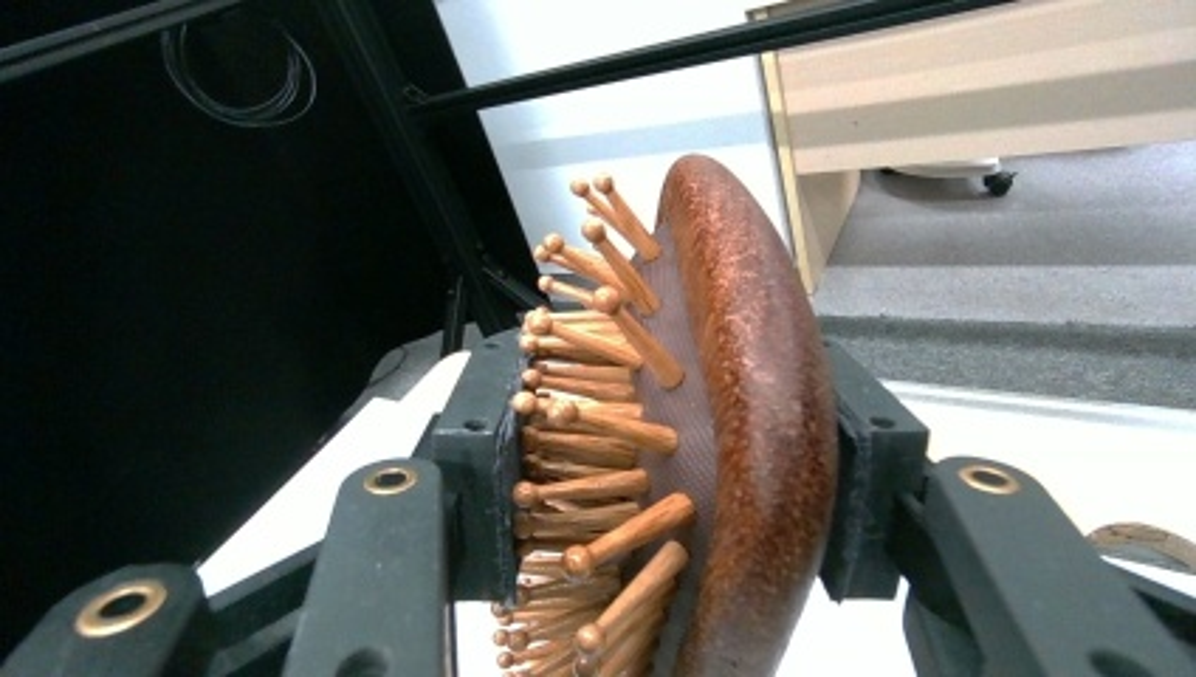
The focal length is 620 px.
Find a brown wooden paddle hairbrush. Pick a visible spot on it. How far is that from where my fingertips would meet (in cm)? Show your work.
Where the fingertips would meet: pixel (644, 374), depth ~ 11.2 cm
Brown wooden paddle hairbrush: pixel (675, 404), depth ~ 8.6 cm
Forward = object depth - fingertip depth = 8.6 - 11.2 = -2.6 cm
Right of the fingertips ~ 0.2 cm
Down from the fingertips ~ 0.3 cm
Distance = sqrt(forward**2 + right**2 + down**2) = sqrt((-2.6)**2 + 0.2**2 + 0.3**2) = 2.6 cm
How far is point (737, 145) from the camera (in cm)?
132.3
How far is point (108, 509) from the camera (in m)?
1.129
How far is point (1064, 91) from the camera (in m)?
1.017
